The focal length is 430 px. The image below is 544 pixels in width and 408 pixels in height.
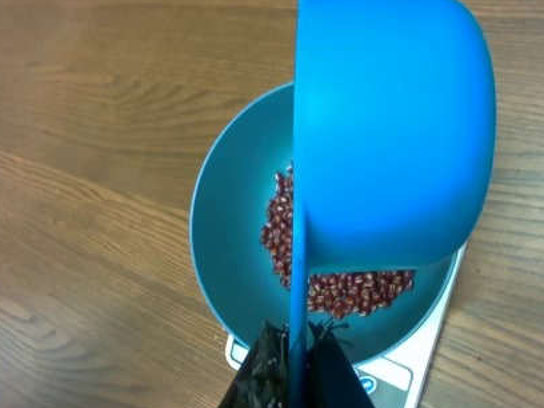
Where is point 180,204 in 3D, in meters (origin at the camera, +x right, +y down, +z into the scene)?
(-0.087, 0.000, 0.425)

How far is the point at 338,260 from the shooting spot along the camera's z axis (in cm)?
9.9

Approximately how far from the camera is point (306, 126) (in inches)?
3.51

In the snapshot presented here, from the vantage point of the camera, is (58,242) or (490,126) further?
(58,242)

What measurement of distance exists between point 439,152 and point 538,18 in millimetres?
281

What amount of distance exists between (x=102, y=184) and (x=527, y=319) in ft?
1.380

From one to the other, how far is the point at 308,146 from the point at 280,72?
0.319 m

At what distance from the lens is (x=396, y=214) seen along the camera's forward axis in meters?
0.092

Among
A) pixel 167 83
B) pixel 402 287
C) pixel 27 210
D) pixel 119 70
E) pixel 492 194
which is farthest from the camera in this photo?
pixel 27 210

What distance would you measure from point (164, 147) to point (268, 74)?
0.432 feet

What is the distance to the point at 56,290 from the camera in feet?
1.621

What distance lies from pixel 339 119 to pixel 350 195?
0.053 feet

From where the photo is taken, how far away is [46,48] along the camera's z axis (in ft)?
1.880

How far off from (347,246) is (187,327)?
1.097ft

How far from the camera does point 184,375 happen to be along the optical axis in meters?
0.396

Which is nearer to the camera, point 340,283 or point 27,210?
point 340,283

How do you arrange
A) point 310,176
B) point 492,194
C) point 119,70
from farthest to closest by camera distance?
1. point 119,70
2. point 492,194
3. point 310,176

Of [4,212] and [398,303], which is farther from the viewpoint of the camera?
[4,212]

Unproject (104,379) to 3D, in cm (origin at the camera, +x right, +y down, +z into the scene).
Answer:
(-16.3, 17.2, 44.1)

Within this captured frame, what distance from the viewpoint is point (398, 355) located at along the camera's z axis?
11.25 inches

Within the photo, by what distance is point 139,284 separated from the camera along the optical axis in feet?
1.433

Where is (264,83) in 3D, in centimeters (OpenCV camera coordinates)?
(-0.6, -11.1, 39.8)

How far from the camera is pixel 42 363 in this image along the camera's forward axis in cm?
48.9
